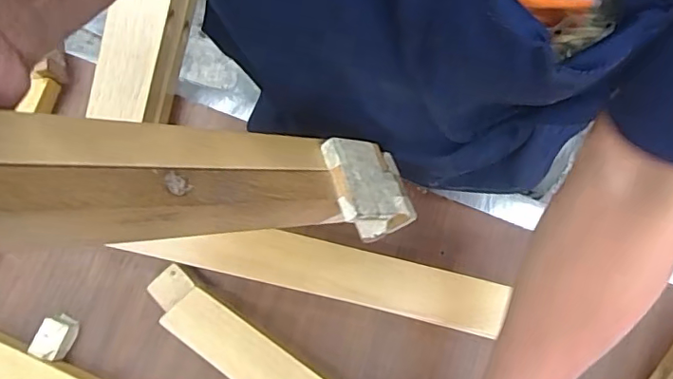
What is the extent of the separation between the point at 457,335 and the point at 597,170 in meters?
0.30

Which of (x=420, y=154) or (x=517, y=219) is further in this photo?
(x=517, y=219)

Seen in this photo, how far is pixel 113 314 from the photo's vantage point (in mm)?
549

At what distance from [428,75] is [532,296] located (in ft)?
0.48

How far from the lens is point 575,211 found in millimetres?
299

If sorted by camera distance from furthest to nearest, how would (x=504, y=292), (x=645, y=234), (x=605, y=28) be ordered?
(x=504, y=292) → (x=645, y=234) → (x=605, y=28)

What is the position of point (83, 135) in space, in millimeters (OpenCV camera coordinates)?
(-121, -26, 258)

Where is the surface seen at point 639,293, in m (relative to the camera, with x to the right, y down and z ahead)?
(0.164, 0.056, 0.286)

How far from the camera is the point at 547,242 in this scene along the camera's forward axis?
317 millimetres

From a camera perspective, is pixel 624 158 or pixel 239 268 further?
pixel 239 268

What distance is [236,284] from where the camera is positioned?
1.828 ft

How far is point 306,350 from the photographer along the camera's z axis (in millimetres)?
531

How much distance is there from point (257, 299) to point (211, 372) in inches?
3.39

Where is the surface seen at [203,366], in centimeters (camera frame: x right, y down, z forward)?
(-13.5, 17.9, 54.5)

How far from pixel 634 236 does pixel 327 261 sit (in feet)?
0.93

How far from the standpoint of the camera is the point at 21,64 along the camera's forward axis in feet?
0.82

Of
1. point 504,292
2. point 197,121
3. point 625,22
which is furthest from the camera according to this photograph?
point 197,121

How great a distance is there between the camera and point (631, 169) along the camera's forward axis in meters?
0.28

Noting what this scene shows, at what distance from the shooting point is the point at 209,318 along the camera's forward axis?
1.613ft

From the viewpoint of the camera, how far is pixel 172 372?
54.0 cm

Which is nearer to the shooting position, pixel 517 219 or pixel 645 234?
pixel 645 234

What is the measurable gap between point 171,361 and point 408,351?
24.0 cm

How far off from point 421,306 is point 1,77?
15.03 inches
